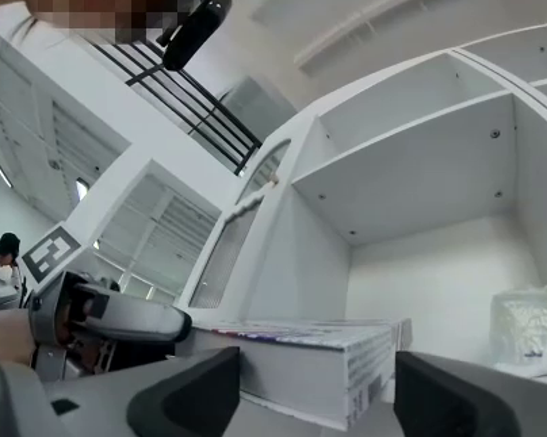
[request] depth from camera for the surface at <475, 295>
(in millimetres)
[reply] 146 mm
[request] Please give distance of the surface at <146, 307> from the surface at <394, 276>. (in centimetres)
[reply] 29.4 cm
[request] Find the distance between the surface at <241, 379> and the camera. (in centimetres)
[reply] 10.5 cm
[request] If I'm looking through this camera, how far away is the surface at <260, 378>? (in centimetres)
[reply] 10.0 cm
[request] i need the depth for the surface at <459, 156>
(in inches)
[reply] 8.4 in
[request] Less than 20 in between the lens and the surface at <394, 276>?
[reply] yes
